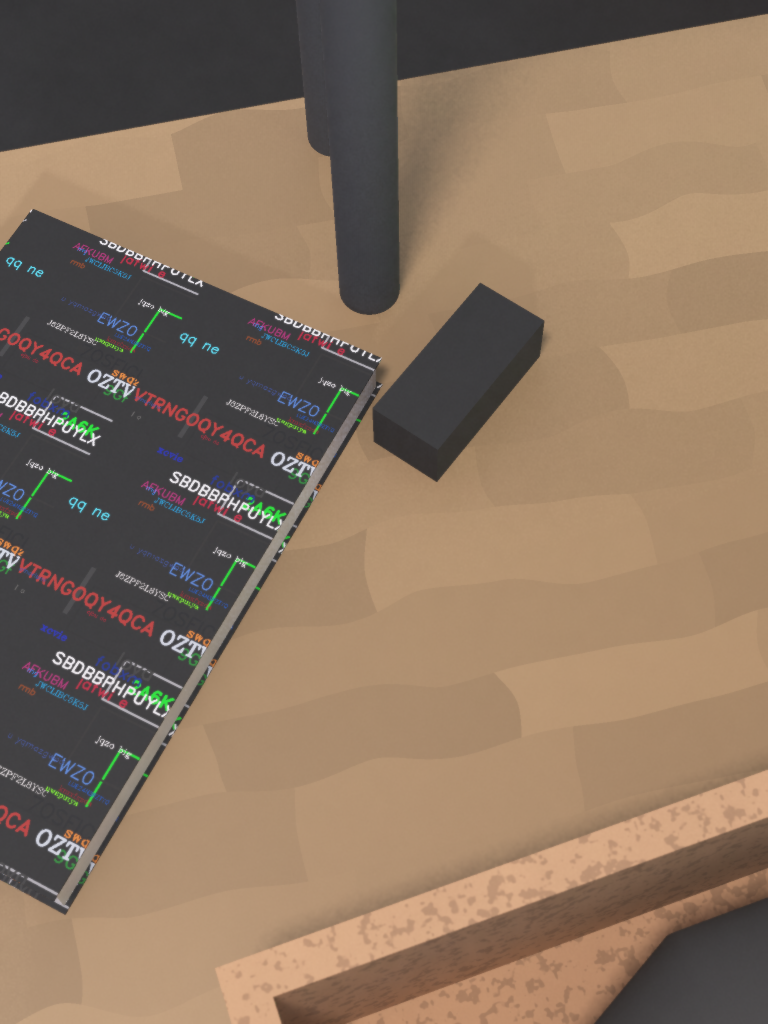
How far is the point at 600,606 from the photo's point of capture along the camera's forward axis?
1.717 feet

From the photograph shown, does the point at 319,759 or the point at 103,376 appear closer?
the point at 319,759

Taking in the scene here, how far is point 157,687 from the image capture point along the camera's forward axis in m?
0.494

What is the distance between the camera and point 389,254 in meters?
0.549

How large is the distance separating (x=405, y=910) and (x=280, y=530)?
0.159m

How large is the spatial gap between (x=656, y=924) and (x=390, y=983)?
8.9 centimetres

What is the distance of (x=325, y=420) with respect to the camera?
21.10 inches

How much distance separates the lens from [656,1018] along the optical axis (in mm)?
393

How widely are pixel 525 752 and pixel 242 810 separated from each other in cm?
8.9

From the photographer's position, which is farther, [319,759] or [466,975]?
[319,759]

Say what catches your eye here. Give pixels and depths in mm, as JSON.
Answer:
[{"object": "book", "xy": [135, 517], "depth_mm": 521}]

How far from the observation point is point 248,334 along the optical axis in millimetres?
552

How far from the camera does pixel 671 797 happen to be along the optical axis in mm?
494

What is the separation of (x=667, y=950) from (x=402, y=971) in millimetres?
70

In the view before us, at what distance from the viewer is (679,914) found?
47.5cm

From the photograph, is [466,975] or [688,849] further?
[466,975]

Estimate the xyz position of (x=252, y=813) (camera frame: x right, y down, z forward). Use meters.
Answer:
(-0.040, 0.093, 0.494)

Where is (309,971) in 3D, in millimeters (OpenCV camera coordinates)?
(-18, 114, 399)
